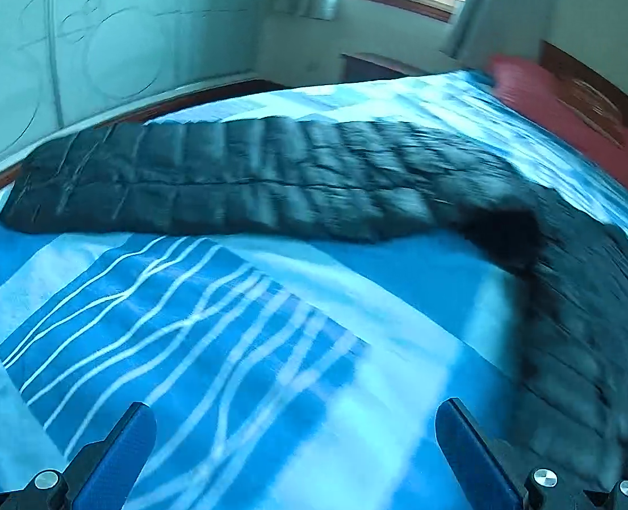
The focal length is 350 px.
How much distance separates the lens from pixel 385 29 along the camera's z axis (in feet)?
5.60

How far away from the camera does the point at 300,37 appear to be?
200.2cm

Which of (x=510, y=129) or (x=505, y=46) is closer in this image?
(x=510, y=129)

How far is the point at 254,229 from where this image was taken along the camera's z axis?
23.3cm

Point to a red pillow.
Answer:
(571, 105)

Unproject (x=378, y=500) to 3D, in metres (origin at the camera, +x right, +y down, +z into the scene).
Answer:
(0.030, 0.105, 0.123)

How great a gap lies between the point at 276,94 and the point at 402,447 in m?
0.48

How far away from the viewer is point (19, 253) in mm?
188

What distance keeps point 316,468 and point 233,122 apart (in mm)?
314

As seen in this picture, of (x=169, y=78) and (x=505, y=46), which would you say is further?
(x=169, y=78)

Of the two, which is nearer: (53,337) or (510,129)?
(53,337)

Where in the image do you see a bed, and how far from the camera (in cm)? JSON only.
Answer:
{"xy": [235, 372], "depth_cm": 15.9}

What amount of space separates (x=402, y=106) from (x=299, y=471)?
629 millimetres

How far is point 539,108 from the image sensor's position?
3.608 feet

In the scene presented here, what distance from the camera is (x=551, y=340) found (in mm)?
192

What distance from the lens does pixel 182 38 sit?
5.495 ft

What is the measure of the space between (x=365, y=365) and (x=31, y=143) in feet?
6.35

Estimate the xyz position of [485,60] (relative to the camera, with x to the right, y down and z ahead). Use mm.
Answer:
(871, -1030, 1427)

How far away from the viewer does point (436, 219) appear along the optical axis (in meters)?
0.26

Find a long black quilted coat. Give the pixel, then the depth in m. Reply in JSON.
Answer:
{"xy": [248, 184], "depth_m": 0.255}
